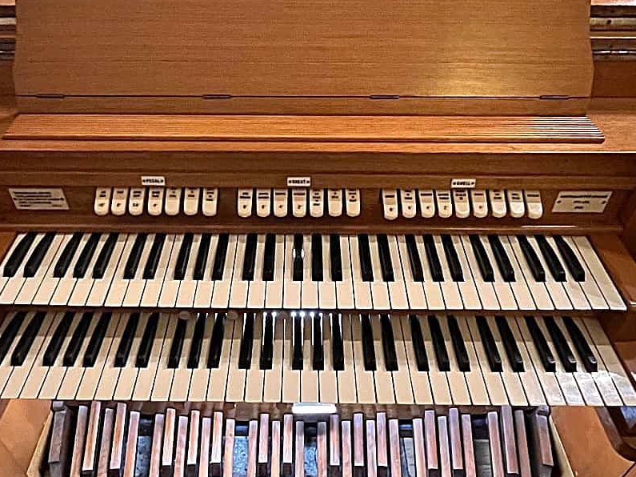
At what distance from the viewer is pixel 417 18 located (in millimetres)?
1196

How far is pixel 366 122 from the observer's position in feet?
3.98

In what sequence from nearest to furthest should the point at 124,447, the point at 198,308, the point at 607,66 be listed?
the point at 198,308
the point at 607,66
the point at 124,447

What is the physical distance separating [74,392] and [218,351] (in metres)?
0.25

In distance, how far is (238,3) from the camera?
1.18m

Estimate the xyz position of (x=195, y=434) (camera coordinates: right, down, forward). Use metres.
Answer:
(-0.32, 0.51, 1.70)

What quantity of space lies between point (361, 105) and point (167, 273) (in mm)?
464

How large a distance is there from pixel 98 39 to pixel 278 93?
1.10 feet

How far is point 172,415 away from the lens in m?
1.72

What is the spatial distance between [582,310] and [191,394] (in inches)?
26.3

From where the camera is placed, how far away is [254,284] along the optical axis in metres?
1.14

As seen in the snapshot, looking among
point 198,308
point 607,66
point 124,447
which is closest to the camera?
point 198,308

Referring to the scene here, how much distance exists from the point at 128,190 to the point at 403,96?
53 centimetres

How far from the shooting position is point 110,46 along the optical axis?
46.7 inches

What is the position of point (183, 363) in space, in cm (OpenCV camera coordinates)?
(-24, 22, 115)

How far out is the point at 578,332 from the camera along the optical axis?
1.20m

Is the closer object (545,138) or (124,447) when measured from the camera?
(545,138)

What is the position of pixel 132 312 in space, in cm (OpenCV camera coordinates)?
(-34, 14, 120)

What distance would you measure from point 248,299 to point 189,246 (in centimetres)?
19

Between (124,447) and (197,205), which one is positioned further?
(124,447)

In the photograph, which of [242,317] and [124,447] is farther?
[124,447]

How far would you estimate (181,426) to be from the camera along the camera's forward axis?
1710 mm

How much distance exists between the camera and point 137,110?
3.98 feet
